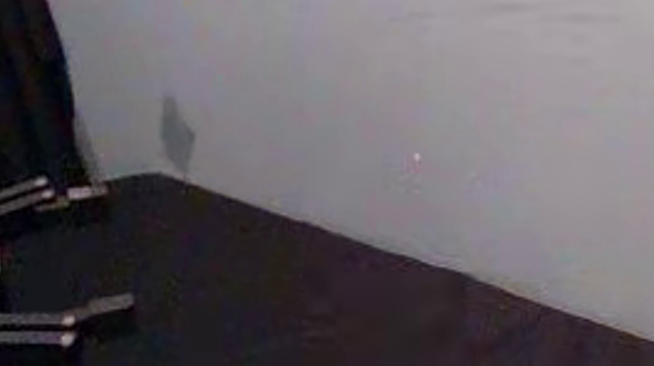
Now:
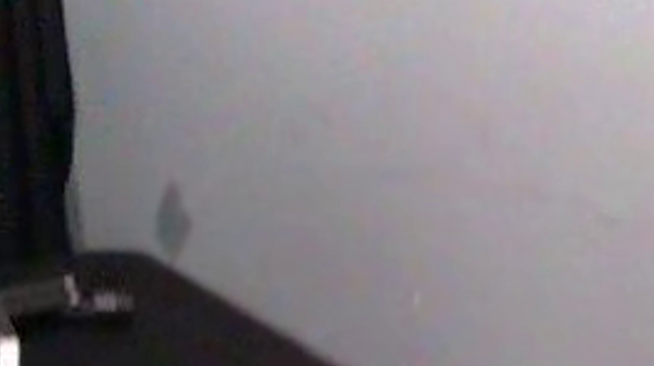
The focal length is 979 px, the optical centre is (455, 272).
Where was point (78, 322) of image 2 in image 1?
[54, 217]
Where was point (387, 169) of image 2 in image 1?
[358, 21]
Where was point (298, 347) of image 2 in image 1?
[315, 230]
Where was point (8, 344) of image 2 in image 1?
out of view
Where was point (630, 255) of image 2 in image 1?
[611, 46]
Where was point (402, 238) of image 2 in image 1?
[388, 91]
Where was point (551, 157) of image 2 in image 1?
out of view
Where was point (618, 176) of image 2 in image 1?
out of view
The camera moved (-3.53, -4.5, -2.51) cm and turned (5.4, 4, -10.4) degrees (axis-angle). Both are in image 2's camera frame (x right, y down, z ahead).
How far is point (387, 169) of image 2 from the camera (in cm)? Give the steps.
Same point in image 1: (358, 21)
Lens distortion: small
Corrected for the turn = (358, 21) rotated by (-5.4, -4, 10.4) degrees = (330, 96)
Shift in y = 96 - 169 = -73 px
Pixels from centre = 96 - 272 = -176 px
Depth = (focal length * move down - pixels from centre * move ahead) / shift = (979 * (-4.5) - (-176) * (-2.51)) / (-73) = (-4405.5 - 441.76) / (-73) = -4847.26 / (-73) = 66.4 cm
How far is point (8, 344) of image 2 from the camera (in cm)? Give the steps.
Same point in image 1: out of view, so can't triangulate
Estimated depth ~ 42.6 cm
